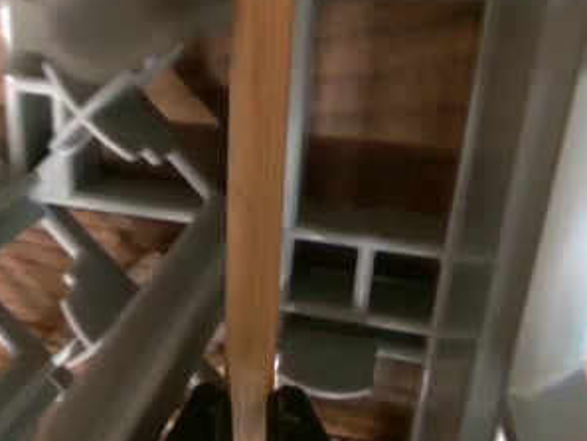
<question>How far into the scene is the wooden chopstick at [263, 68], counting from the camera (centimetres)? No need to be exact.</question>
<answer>Approximately 7 centimetres</answer>
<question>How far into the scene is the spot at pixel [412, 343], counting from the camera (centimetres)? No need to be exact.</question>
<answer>Approximately 15 centimetres</answer>
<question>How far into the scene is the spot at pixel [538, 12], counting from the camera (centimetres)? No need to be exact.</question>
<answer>Approximately 9 centimetres</answer>
